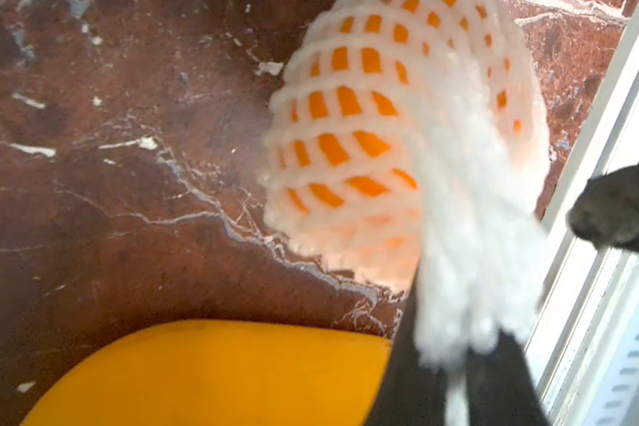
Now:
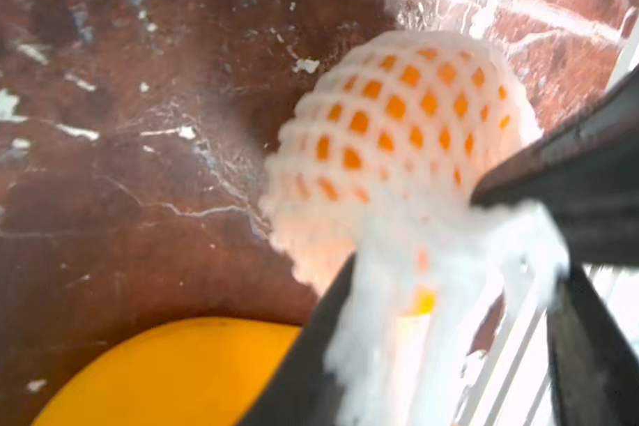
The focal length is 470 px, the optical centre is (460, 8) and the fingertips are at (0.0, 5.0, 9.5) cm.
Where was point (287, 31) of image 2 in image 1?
[245, 34]
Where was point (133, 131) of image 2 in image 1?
[91, 145]
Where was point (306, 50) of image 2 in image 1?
[268, 52]
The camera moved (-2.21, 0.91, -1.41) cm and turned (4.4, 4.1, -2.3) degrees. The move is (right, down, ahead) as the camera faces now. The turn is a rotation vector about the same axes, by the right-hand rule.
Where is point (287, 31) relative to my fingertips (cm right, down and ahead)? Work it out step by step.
Match in image 1: (245, 34)
Lens distortion: small
Corrected for the turn = (245, 34) rotated by (-4.4, -4.1, 2.3) degrees = (200, 62)
Disparity in x = 200 − 287 = -87 px
Pixels from centre = 200 − 460 = -260 px
Depth = (focal length × move right − pixels from centre × move ahead) ÷ disparity = (470 × (-2.21) − (-260) × (-1.41)) ÷ (-87) = (-1038.7 − 366.6) ÷ (-87) = -1405.3 ÷ (-87) = 16.2 cm
Right of the camera = (x − centre x) × depth ÷ focal length = (287 − 460) × 16.2 ÷ 470 = -6.0 cm
Down from the camera = (y − centre y) × depth ÷ focal length = (31 − 8) × 16.2 ÷ 470 = 0.8 cm
Offset = (right, down, depth) − fingertips = (-6.0, 0.8, 16.2) − (0.0, 5.0, 9.5) = (-6.0, -4.2, 6.7) cm
Is that point where the fingertips would close? no
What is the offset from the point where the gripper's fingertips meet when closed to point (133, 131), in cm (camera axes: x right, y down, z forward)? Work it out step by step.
Match in image 1: (91, 145)
Lens distortion: small
Corrected for the turn = (91, 145) rotated by (-4.4, -4.1, 2.3) degrees = (16, 178)
Disparity in x = 16 − 133 = -117 px
Pixels from centre = 16 − 460 = -444 px
Depth = (focal length × move right − pixels from centre × move ahead) ÷ disparity = (470 × (-2.21) − (-444) × (-1.41)) ÷ (-117) = (-1038.7 − 626.04) ÷ (-117) = -1664.74 ÷ (-117) = 14.2 cm
Right of the camera ≈ -9.9 cm
Down from the camera ≈ 3.5 cm
Offset = (right, down, depth) − fingertips = (-9.9, 3.5, 14.2) − (0.0, 5.0, 9.5) = (-9.9, -1.5, 4.7) cm
Is that point where the fingertips would close? no
